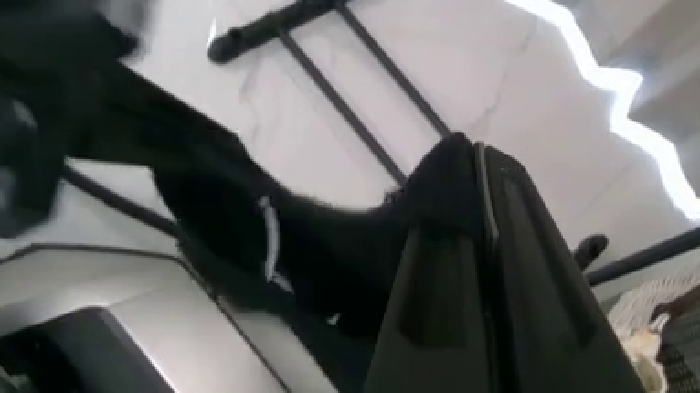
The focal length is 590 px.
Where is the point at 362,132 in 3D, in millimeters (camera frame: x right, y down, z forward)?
(27, -123, 1136)

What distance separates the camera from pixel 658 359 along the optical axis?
1007 millimetres

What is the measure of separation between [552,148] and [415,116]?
31.4 cm

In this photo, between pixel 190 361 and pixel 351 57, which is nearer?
pixel 190 361

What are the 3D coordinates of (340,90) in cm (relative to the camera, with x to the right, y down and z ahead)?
(-1.5, -20.8, 116.5)

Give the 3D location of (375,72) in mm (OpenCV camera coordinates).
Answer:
(54, -252, 1196)

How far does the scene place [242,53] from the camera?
1135 mm

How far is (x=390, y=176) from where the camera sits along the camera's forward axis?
1125 millimetres

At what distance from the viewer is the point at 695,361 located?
964 mm

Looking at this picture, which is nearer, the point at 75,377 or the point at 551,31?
the point at 75,377

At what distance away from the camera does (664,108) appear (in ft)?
4.02

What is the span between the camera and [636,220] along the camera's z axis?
1.22 m

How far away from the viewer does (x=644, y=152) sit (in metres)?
1.28

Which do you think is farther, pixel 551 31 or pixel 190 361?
pixel 551 31

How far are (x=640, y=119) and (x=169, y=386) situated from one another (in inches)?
43.88

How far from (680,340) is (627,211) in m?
0.34

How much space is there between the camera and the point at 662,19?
44.94 inches

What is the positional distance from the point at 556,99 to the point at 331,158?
0.54 m

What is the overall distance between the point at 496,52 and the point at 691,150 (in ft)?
1.61

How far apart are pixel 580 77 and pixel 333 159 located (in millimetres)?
627

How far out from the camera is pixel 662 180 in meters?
1.27
